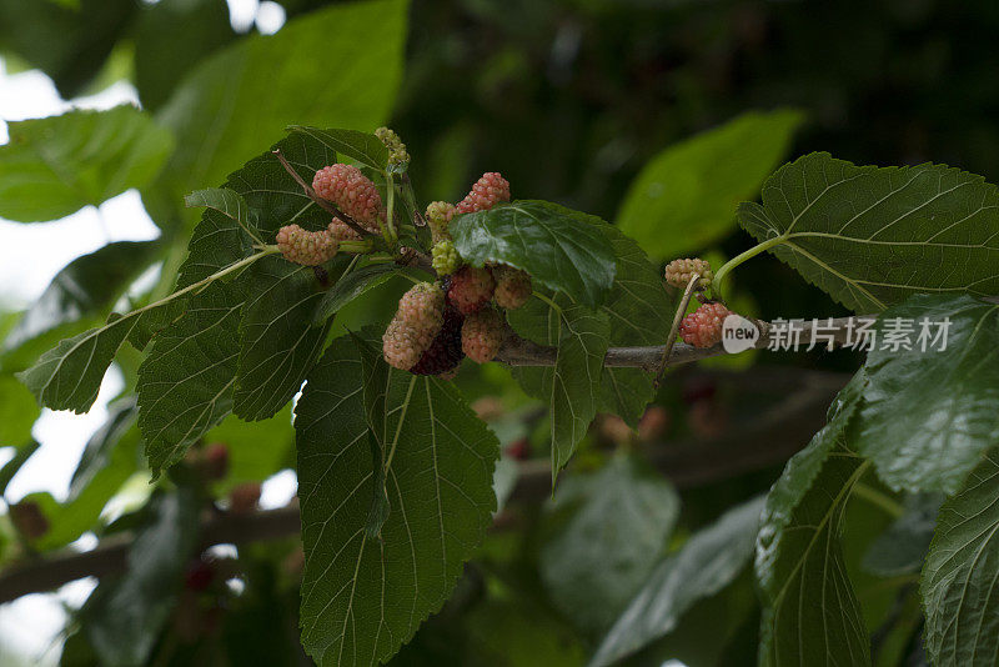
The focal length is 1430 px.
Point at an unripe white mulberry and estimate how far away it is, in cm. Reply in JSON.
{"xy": [306, 245], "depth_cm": 30.2}
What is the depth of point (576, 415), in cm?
30.7
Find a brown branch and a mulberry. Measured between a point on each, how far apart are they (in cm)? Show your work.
Brown branch: pixel (653, 352), depth ≈ 31.3 cm
Mulberry: pixel (413, 326), depth ≈ 30.1 cm
Difference across the image ≈ 5.2 cm
Depth difference = 31.3 - 30.1 = 1.2 cm
Distance = sqrt(difference across the image^2 + depth difference^2) = sqrt(5.2^2 + 1.2^2) = 5.3 cm
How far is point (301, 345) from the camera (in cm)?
31.9
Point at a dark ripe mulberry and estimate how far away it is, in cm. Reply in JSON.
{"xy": [443, 346], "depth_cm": 31.4}
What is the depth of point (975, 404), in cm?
26.8
